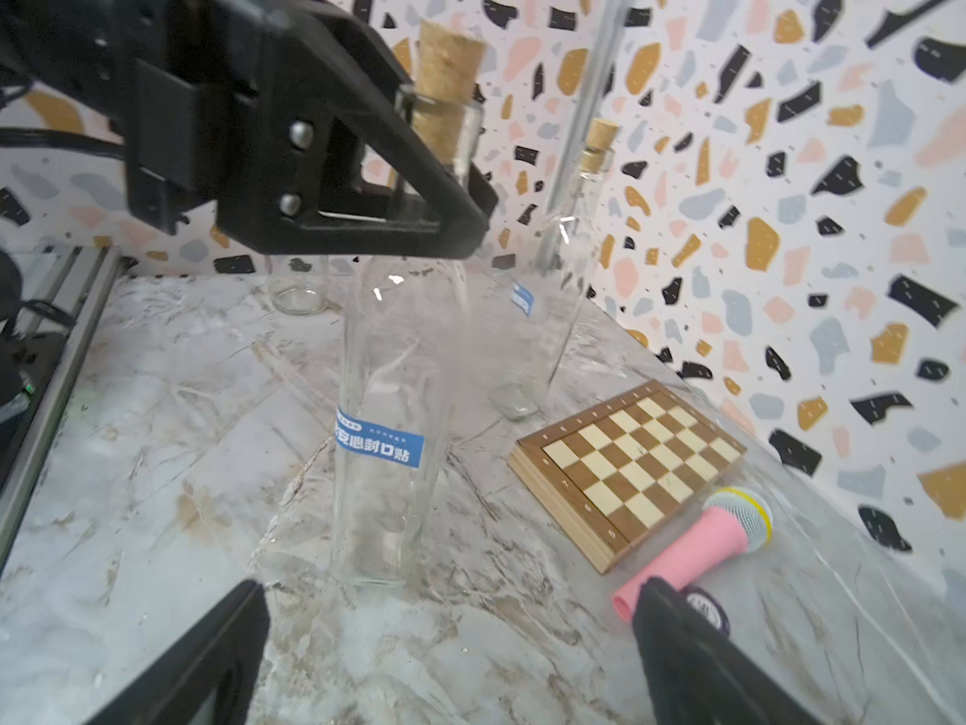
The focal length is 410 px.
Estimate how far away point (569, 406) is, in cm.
49.6
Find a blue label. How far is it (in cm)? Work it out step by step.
Position in the image: (365, 438)
Endpoints: (335, 427), (421, 454)
Size in pixels = √((421 - 335)² + (454 - 427)²) = 90 px
Actual size ≈ 4.2 cm
Distance from the camera = focal length × actual size / size in pixels = 410 × 4.2 / 90 = 19.1 cm
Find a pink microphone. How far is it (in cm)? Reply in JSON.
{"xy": [732, 530], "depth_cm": 34.1}
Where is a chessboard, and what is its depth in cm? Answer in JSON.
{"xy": [618, 464], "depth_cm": 38.8}
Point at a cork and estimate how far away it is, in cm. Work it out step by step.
Position in the image: (450, 52)
Endpoints: (416, 86), (469, 100)
Size in pixels = √((469 - 416)² + (100 - 86)²) = 55 px
Actual size ≈ 1.7 cm
Distance from the camera = focal length × actual size / size in pixels = 410 × 1.7 / 55 = 12.7 cm
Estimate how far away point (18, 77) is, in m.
0.15
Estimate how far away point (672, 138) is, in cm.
61.1
